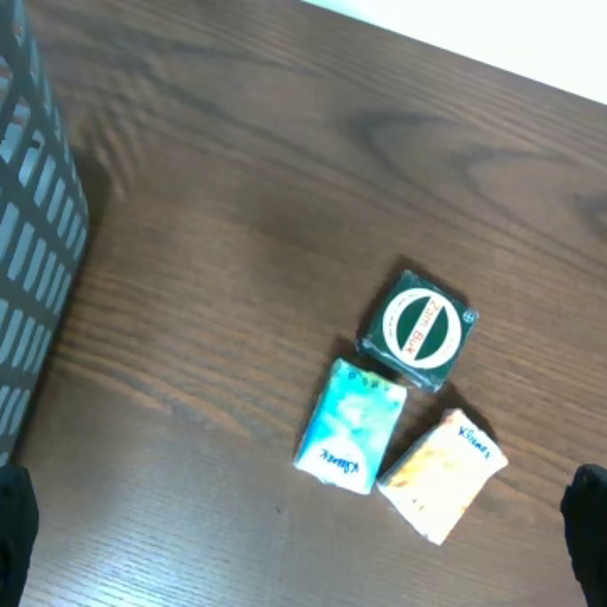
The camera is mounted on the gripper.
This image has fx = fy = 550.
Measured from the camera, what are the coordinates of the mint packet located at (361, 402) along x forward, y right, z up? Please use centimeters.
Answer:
(35.5, 4.2, -6.4)
